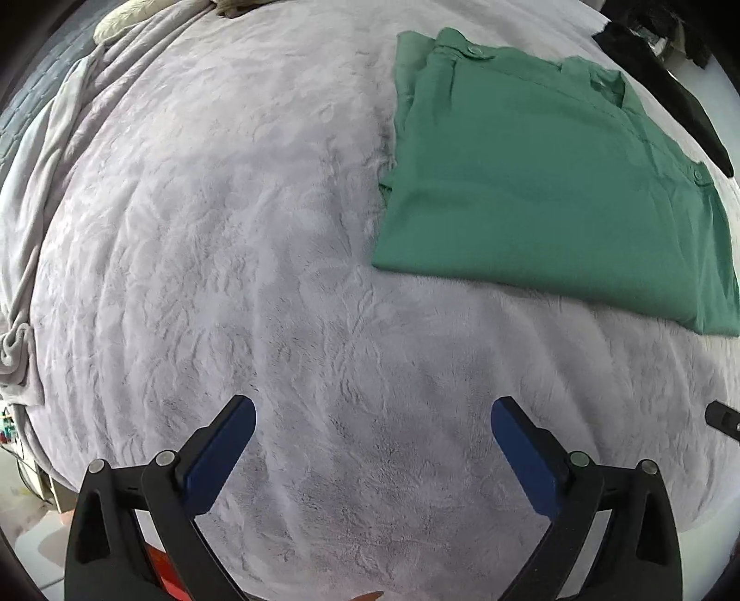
(1) The spot at (x=431, y=164) further away than the spot at (x=206, y=92)?
Solution: no
(2) How far does the spot at (x=479, y=542) lie from the point of view of this shot? No need to be exact. Tell me briefly.
Solution: Approximately 13 cm.
(3) Find the distance between the spot at (x=330, y=403) and the camera. No need to be exact. Tell me briefly.
Solution: 15 cm, roughly.
(4) What is the Euclidean distance between the spot at (x=206, y=92) and the spot at (x=323, y=219)? No need to be exact. Tell me briefly.
Solution: I get 26 cm.
(5) Depth of the spot at (x=167, y=262) from the viewer? No need to be exact. Tell me briefly.
Solution: The spot at (x=167, y=262) sits about 17 cm away.
(6) how far away is the spot at (x=323, y=219) from the camera in this shot
No need to be exact. Tell me briefly.
Solution: I'd say 17 cm.
